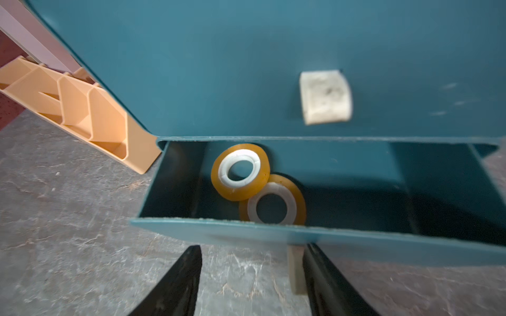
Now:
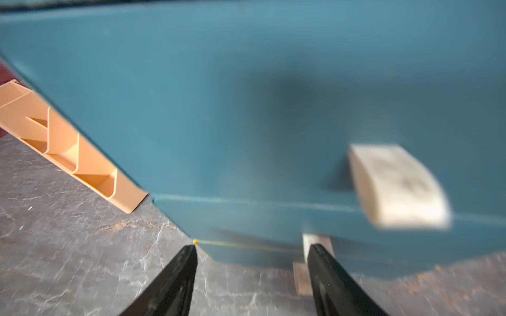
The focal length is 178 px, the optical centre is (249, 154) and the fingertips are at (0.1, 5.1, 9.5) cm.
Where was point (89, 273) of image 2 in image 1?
[115, 222]
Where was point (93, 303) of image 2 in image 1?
[122, 243]
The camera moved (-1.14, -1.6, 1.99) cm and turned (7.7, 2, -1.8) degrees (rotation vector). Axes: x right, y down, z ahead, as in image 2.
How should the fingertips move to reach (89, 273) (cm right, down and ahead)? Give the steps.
Match in image 1: (115, 222)
Lens distortion: small
With the camera's turn undone = (115, 222) rotated by (-7.7, -2, 1.8) degrees = (93, 249)
Disparity in y = 249 - 273 = -24 px
Pixels from centre = 249 - 154 = 95 px
Depth = (focal length · move down - pixels from centre · move ahead) / disparity = (178 · (-1.6) - 95 · 1.99) / (-24) = (-284.8 - 189.05) / (-24) = -473.85 / (-24) = 19.7 cm
Right of the camera ≈ -17.8 cm
Down from the camera ≈ 12.3 cm
From the fingertips = (right, down, depth) - fingertips = (-17.8, 12.3, 19.7) - (0.1, 5.1, 9.5) = (-17.9, 7.2, 10.2) cm
Between the fingers? no
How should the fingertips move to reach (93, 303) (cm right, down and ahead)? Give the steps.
Match in image 1: (122, 243)
Lens distortion: small
With the camera's turn undone = (122, 243) rotated by (-7.7, -2, 1.8) degrees = (98, 274)
Disparity in y = 274 - 303 = -29 px
Pixels from centre = 274 - 154 = 120 px
Depth = (focal length · move down - pixels from centre · move ahead) / disparity = (178 · (-1.6) - 120 · 1.99) / (-29) = (-284.8 - 238.8) / (-29) = -523.6 / (-29) = 18.1 cm
Right of the camera ≈ -15.9 cm
Down from the camera ≈ 14.2 cm
From the fingertips = (right, down, depth) - fingertips = (-15.9, 14.2, 18.1) - (0.1, 5.1, 9.5) = (-16.0, 9.1, 8.6) cm
Between the fingers? no
